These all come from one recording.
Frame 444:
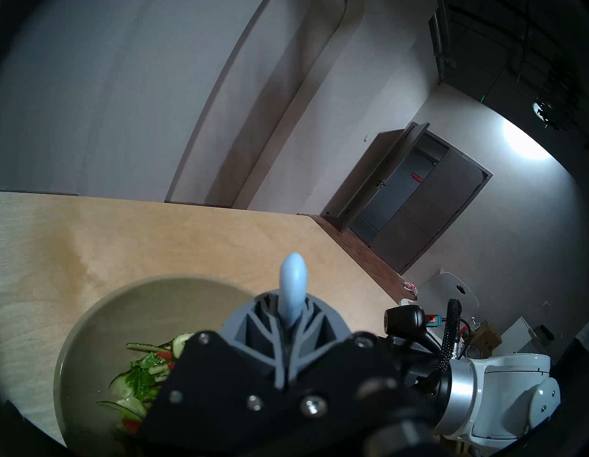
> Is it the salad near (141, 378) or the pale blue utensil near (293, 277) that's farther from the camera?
Comparing how far the salad near (141, 378) and the pale blue utensil near (293, 277) are from the camera, the farther is the salad.
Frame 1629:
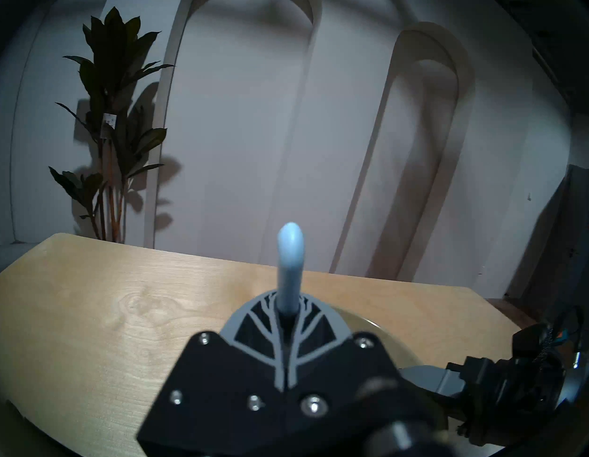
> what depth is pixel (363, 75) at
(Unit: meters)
The camera sees pixel (363, 75) at a depth of 1.30 meters.
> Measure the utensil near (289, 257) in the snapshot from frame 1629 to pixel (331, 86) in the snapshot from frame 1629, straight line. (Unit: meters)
The straight-line distance between the utensil near (289, 257) in the snapshot from frame 1629 and pixel (331, 86) in the snapshot from frame 1629 is 1.50 meters.
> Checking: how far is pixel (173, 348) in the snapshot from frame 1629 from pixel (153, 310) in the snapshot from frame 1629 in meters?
Pixel (173, 348) in the snapshot from frame 1629 and pixel (153, 310) in the snapshot from frame 1629 are 0.08 meters apart.
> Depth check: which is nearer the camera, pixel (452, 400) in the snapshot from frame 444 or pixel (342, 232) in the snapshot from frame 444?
Between pixel (452, 400) in the snapshot from frame 444 and pixel (342, 232) in the snapshot from frame 444, the one closer to the camera is pixel (452, 400) in the snapshot from frame 444.
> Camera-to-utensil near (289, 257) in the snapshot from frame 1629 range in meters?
The z-distance from the camera to the utensil near (289, 257) in the snapshot from frame 1629 is 0.09 meters.
